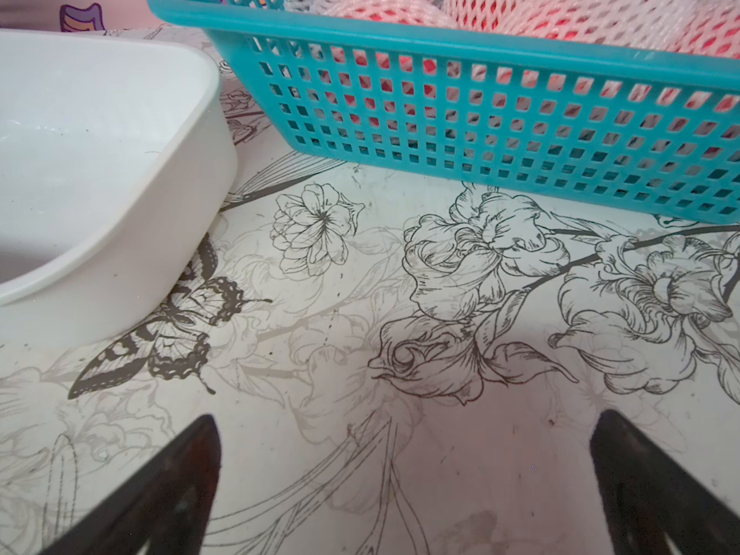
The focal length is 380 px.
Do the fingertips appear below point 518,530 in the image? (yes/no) No.
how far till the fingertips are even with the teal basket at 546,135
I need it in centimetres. ~11.9 centimetres.
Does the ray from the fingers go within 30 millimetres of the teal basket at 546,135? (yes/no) No.
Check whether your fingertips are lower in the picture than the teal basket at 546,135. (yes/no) Yes.
